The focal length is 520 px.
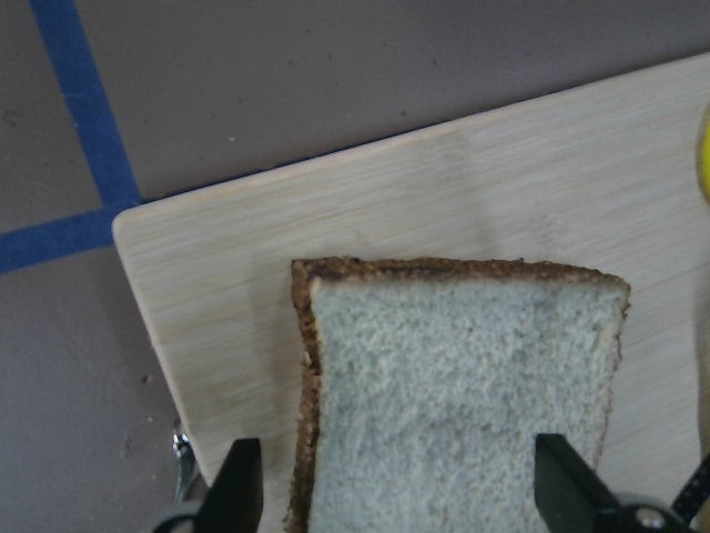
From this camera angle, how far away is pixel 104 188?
138 mm

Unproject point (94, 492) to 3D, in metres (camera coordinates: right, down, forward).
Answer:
(-0.077, 0.067, 0.152)

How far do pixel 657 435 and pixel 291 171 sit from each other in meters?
0.18

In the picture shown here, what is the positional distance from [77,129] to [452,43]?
11.1 cm

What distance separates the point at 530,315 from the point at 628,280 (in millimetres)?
55

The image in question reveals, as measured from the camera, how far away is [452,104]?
164 millimetres

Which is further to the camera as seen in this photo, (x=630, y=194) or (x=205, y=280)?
(x=630, y=194)

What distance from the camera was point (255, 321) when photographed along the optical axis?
5.76 inches

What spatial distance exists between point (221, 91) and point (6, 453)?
0.384ft

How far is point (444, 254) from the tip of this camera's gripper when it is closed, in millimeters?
63

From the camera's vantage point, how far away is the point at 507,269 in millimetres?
155

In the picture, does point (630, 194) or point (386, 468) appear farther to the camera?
point (630, 194)

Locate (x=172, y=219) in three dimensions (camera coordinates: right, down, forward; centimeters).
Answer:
(-4.9, -1.3, 13.8)

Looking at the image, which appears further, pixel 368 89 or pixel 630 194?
pixel 630 194

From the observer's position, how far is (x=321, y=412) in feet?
0.46

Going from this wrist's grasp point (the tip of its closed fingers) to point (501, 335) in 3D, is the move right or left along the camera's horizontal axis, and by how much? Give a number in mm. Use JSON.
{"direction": "right", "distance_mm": 31}

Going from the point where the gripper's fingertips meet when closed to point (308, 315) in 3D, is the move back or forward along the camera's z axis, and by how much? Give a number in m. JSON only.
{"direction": "back", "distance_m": 0.026}

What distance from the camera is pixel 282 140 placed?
150 mm

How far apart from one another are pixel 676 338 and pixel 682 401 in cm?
2.8

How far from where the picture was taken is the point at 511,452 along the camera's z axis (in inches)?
6.42

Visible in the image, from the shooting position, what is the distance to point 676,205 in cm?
18.6

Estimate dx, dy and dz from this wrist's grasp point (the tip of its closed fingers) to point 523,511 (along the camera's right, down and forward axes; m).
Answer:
(0.042, 0.023, 0.009)

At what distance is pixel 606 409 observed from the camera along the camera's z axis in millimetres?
171

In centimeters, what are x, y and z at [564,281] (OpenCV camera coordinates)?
(6.3, 0.5, 15.7)

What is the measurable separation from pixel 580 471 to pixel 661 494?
0.12 metres
